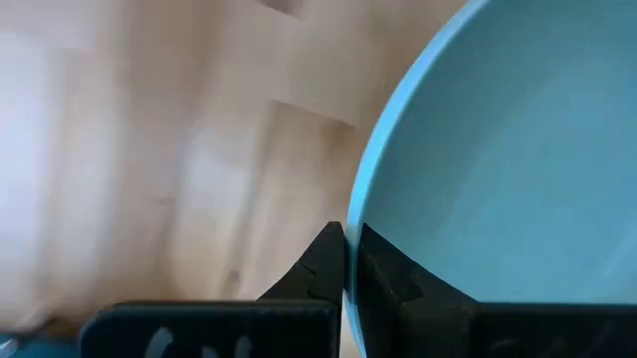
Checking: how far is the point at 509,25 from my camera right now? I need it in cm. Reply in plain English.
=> It's roughly 10.2 centimetres from the lens.
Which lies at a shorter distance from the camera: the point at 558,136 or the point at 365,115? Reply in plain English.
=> Looks like the point at 558,136.
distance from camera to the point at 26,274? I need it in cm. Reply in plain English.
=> It's roughly 18.3 centimetres from the lens.
